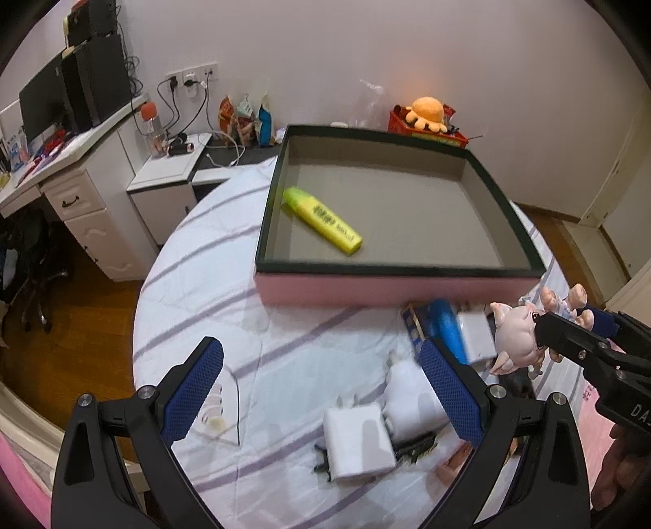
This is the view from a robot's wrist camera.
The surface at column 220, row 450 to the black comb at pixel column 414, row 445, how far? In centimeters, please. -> 14.3 centimeters
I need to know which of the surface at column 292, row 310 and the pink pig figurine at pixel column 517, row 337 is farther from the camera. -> the surface at column 292, row 310
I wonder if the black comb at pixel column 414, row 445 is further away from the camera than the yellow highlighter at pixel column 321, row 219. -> no
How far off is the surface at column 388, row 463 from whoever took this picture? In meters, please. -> 0.115 meters
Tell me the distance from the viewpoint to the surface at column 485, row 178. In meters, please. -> 0.282 meters
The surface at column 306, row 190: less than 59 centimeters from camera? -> yes
